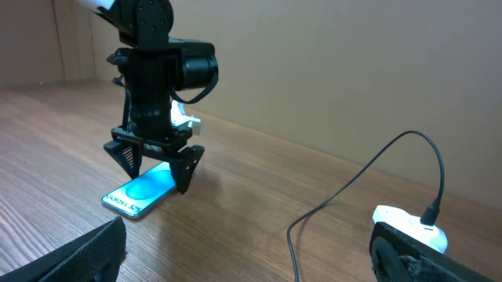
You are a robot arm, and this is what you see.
Operator: If the gripper must move away from the socket at (404, 222), should it shift left or right in this view?
Robot: left
Operator: If the socket at (404, 222) drifted to the left in the image and the phone at (138, 192) didn't move, would the two get closer horizontally?
Robot: yes
